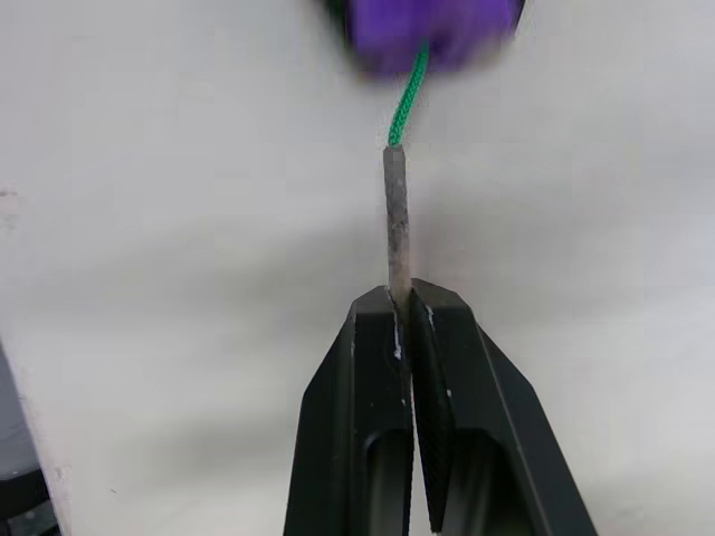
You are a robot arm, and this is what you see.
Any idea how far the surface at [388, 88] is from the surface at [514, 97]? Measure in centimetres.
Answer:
Around 2.9 cm, point to point.
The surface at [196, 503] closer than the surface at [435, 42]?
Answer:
no
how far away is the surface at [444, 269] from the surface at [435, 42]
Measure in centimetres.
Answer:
It's about 5.0 cm.
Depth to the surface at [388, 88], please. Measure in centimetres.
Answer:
9.9 cm, roughly.
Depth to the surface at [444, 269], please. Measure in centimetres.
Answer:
About 10.5 cm from the camera.
